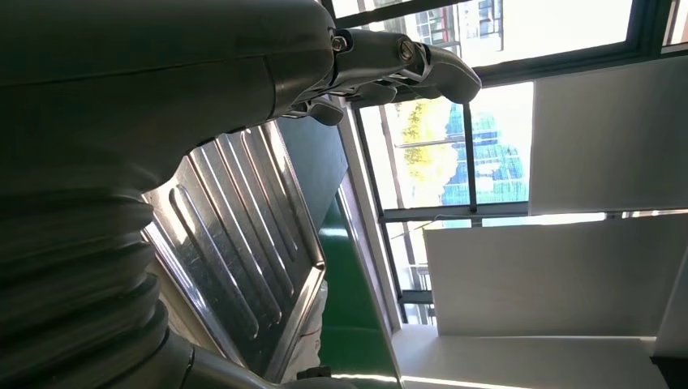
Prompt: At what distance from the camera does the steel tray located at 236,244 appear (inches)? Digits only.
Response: 14.4

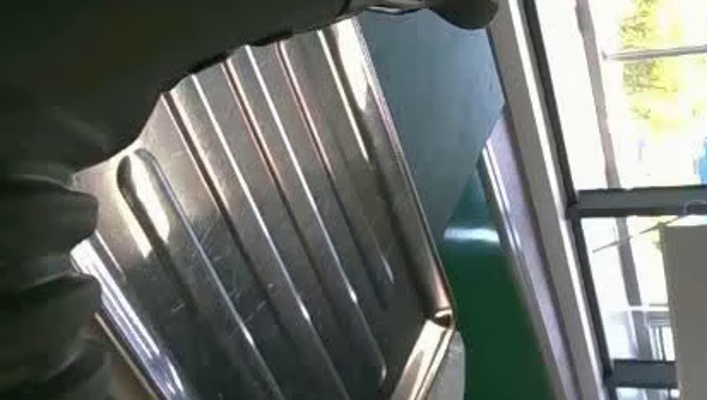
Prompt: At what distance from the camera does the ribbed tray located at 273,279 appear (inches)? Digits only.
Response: 15.0

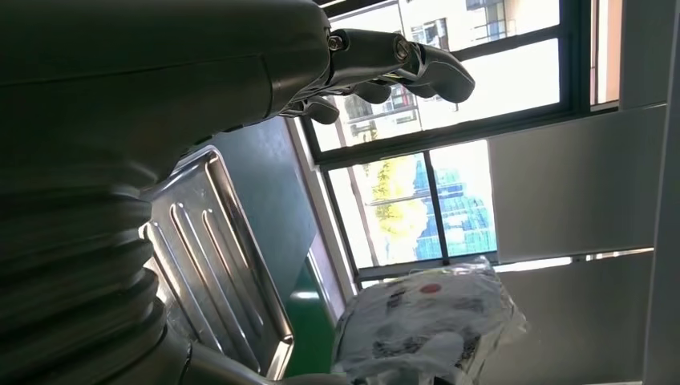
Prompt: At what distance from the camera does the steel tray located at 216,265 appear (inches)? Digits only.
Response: 16.0

